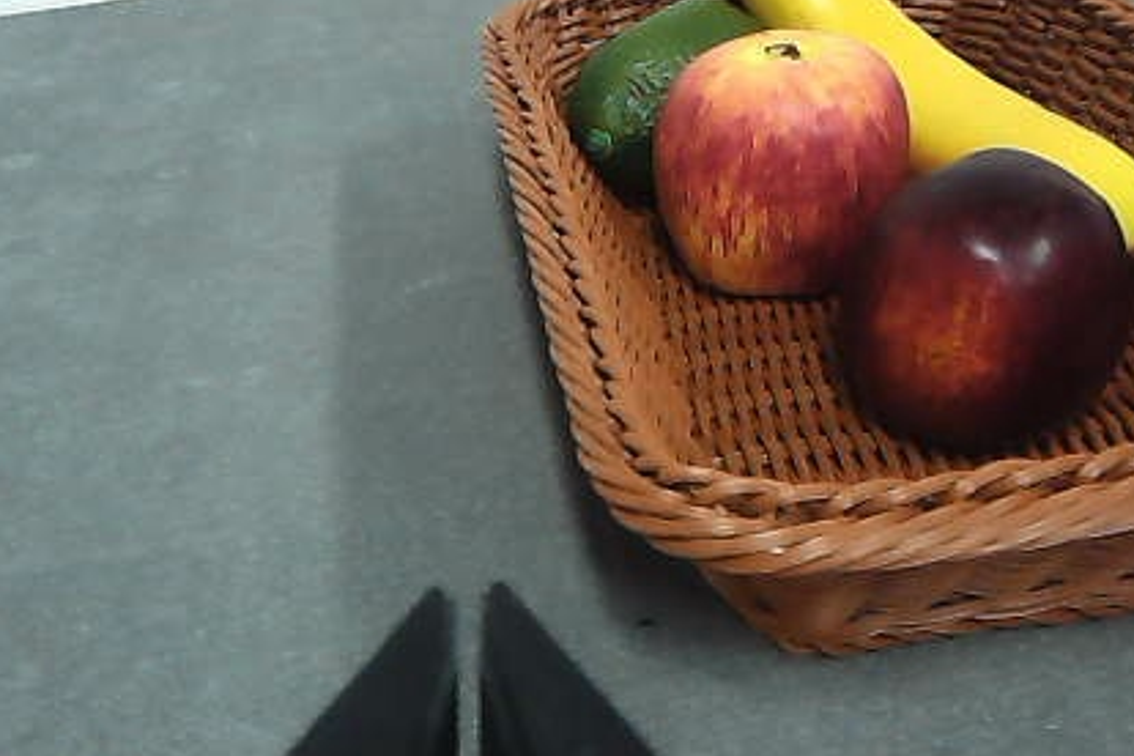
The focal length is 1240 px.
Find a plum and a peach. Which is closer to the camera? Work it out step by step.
Plum: at (984, 297), depth: about 26.5 cm
Peach: at (779, 160), depth: about 32.1 cm
Comparison: 26.5 < 32.1
Answer: plum
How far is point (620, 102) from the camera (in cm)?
38.8
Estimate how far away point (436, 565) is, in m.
0.297
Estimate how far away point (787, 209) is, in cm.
32.6
